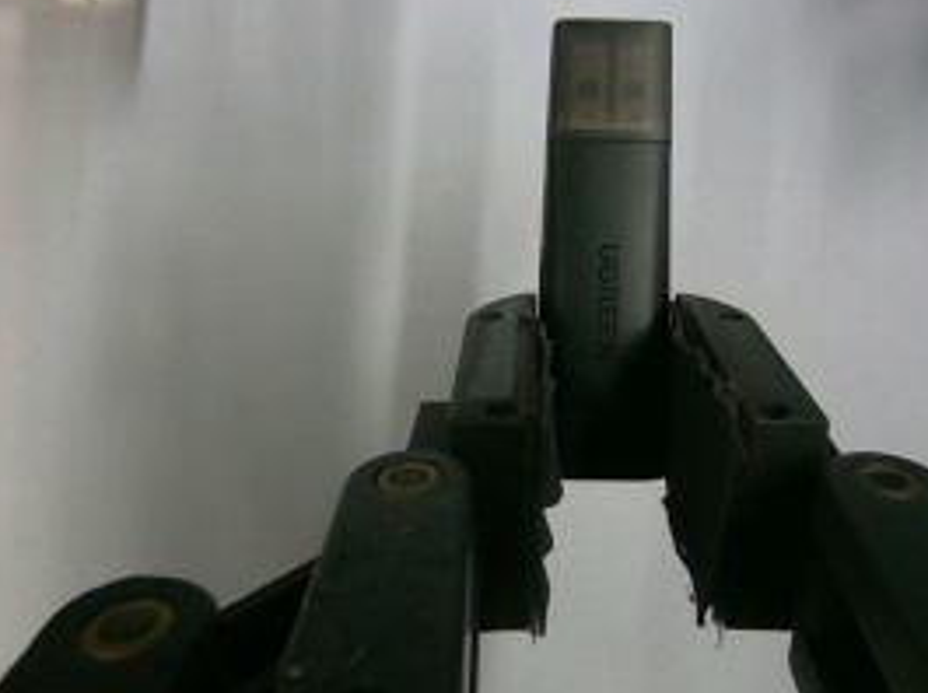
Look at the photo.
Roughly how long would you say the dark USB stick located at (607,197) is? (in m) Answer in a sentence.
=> The longest measurement of the dark USB stick located at (607,197) is around 0.054 m.
